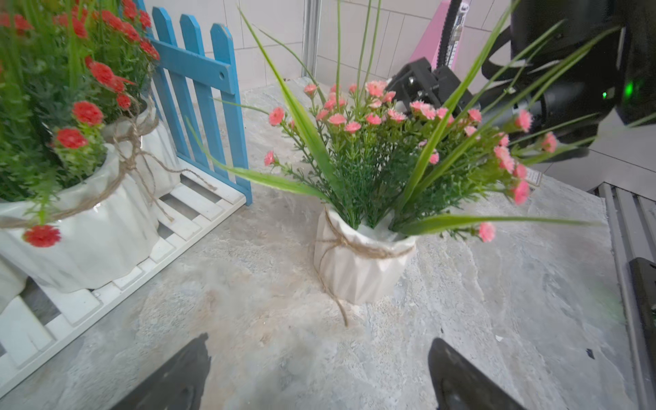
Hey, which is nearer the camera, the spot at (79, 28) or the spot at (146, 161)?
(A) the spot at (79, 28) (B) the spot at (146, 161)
(A) the spot at (79, 28)

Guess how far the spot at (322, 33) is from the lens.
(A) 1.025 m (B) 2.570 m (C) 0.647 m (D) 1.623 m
(C) 0.647 m

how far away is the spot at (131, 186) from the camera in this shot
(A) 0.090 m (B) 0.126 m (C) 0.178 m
(C) 0.178 m

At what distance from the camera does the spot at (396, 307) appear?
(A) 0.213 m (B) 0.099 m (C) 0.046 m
(A) 0.213 m

